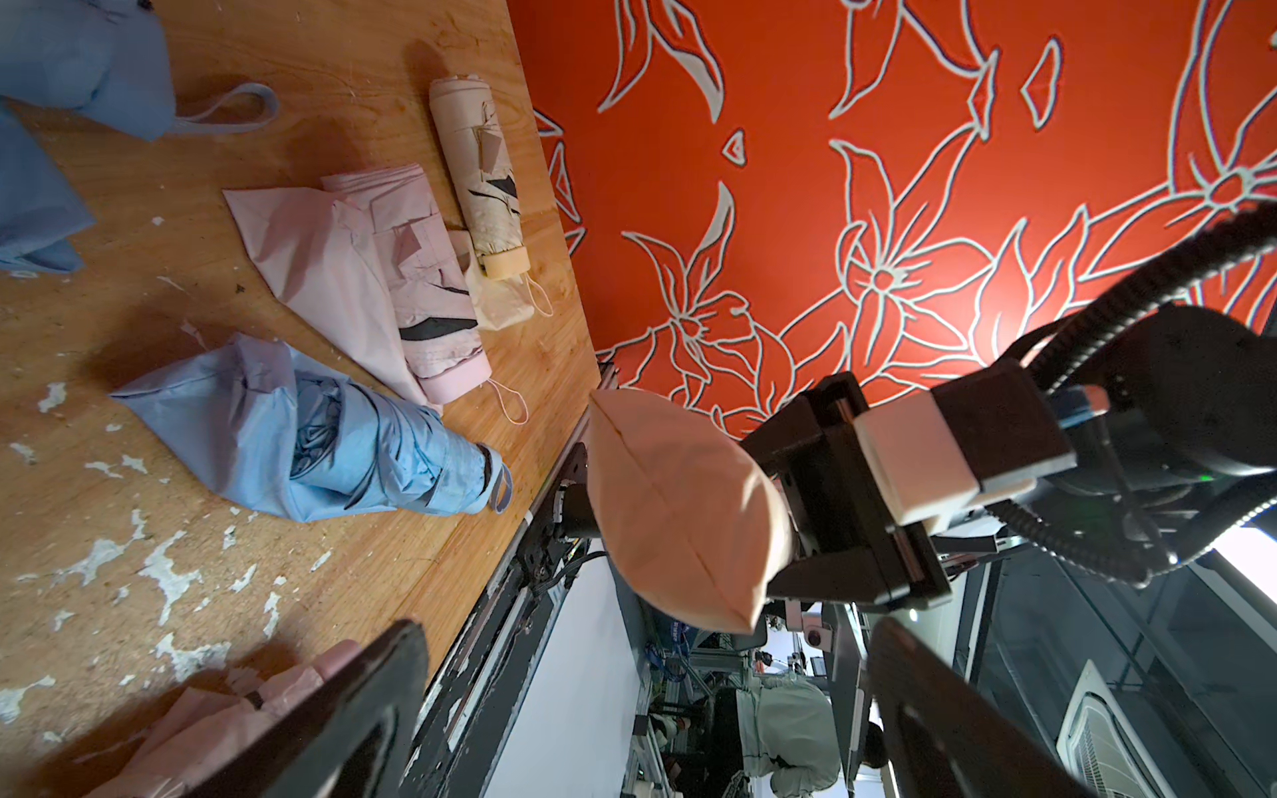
Is the fabric at pixel <729, 544>'s width bigger than 0.03 metres?
yes
How far is the fabric at pixel <729, 544> from where the picture was taken?
0.118 metres
